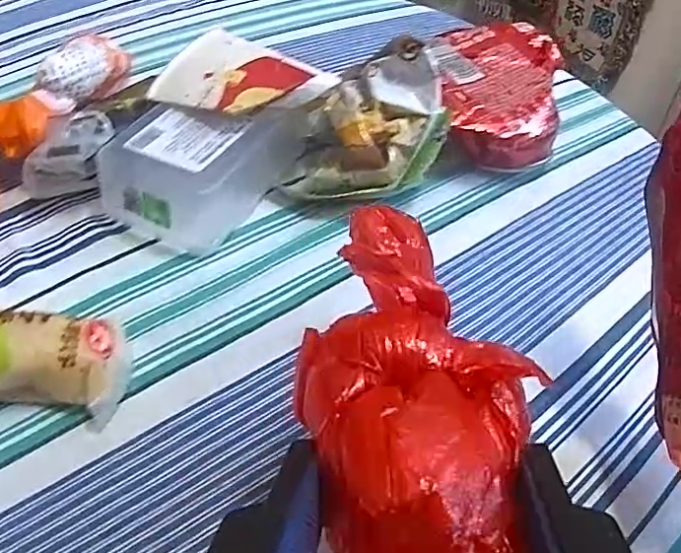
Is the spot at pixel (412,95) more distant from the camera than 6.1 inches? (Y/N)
Y
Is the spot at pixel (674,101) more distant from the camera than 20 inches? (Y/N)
Y
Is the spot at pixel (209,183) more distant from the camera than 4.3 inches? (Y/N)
Y
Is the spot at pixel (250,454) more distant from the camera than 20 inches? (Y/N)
N
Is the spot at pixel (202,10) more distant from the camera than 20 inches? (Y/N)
N
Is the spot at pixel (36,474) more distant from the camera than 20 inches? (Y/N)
N
